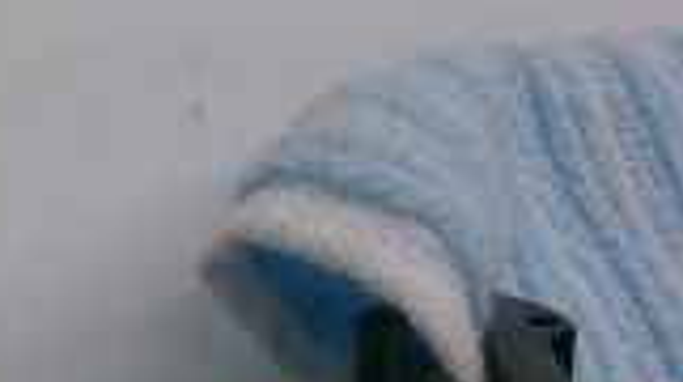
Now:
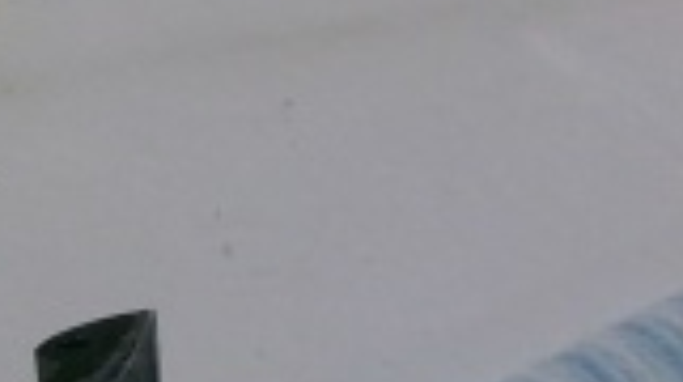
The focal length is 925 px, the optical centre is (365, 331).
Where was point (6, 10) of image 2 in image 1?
out of view
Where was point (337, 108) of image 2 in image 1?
out of view
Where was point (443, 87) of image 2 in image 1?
out of view
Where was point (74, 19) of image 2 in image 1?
out of view
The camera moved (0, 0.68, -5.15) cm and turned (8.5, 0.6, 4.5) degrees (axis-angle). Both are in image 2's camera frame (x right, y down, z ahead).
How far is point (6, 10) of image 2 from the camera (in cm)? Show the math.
Match in image 1: out of view, so can't triangulate
Estimated depth ~ 24.7 cm
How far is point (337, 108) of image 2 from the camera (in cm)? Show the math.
Match in image 1: out of view, so can't triangulate
Estimated depth ~ 25.3 cm
